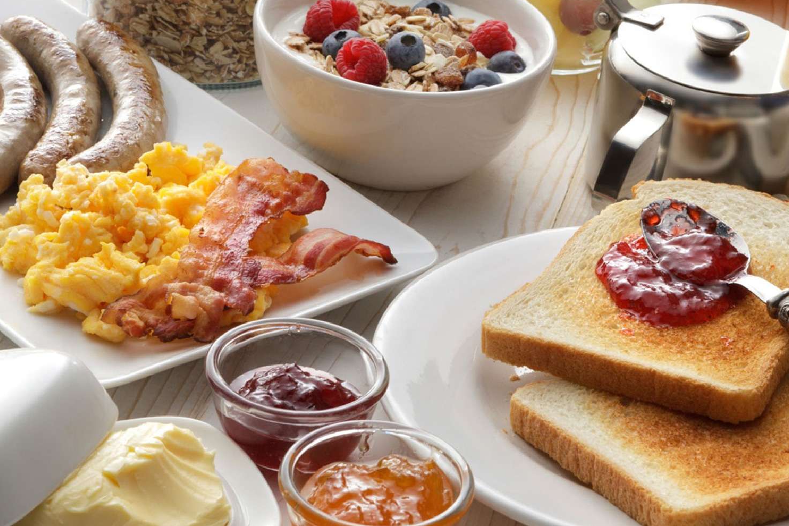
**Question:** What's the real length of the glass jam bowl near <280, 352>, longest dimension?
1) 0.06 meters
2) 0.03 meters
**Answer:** 1)

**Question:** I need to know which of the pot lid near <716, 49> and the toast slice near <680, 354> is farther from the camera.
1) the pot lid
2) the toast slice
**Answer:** 1)

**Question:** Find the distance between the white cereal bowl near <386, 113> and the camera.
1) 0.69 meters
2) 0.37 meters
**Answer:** 1)

